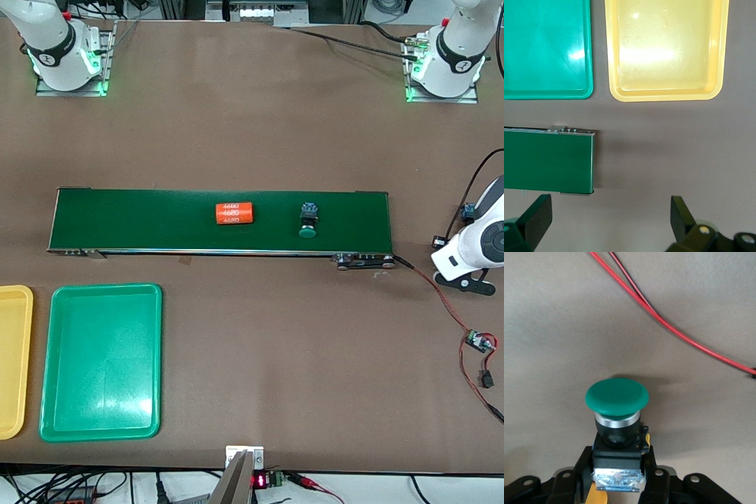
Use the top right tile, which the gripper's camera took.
Homework: in the wrist camera image, how far above or below the gripper axis is the yellow tray at pixel column 667, row 47? Answer in centimeters. Digits only. Count down as positive.
Answer: -21.1
How much farther forward along the gripper's pointing direction is the yellow tray at pixel column 667, row 47 than the fingertips? Answer in centimeters. Digits only.
Answer: 34.1
How much do the fingers need to go left or right to get in line with the yellow tray at pixel column 667, row 47? Answer in centimeters. Digits only. Count right as positive.
Answer: +11.1
Tell me the sideways distance I'd have to cover to line up with the dark-green conveyor belt at pixel column 521, row 157. Answer in centimeters. Digits only. Positive means right.
Answer: -23.8
If the gripper moves 10 cm in the direction it points, is it still short of the dark-green conveyor belt at pixel column 521, row 157, or not? Reply YES or NO.
Answer: YES.
